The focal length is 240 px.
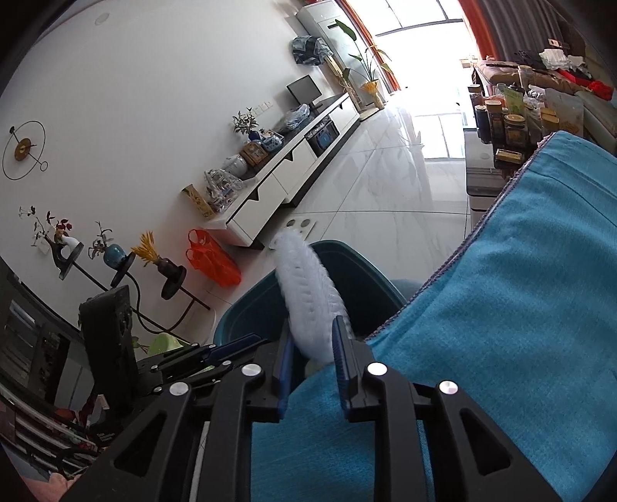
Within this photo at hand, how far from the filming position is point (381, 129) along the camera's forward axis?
1968mm

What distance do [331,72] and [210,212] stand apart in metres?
2.275

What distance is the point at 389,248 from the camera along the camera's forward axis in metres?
1.080

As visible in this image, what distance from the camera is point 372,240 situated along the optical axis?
116.6 cm

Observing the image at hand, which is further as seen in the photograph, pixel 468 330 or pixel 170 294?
pixel 170 294

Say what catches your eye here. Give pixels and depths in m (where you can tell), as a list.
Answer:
- white foam sheet (309,294)
- blue cloth (501,309): 0.086 m

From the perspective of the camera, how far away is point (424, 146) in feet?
4.817

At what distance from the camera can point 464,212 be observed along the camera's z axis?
38.00 inches

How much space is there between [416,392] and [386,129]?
7.895 feet

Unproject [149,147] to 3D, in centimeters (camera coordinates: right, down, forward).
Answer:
(-108.3, -80.4, 116.6)

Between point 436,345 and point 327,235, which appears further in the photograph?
point 327,235

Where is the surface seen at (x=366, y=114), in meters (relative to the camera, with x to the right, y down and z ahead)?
(0.648, -1.788, 2.292)

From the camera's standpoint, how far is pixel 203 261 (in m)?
1.367

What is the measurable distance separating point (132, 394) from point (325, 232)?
1332mm

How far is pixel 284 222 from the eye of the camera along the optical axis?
168.9cm

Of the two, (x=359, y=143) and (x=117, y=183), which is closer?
(x=117, y=183)

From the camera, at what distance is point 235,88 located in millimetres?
1505

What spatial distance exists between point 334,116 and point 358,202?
1172 millimetres
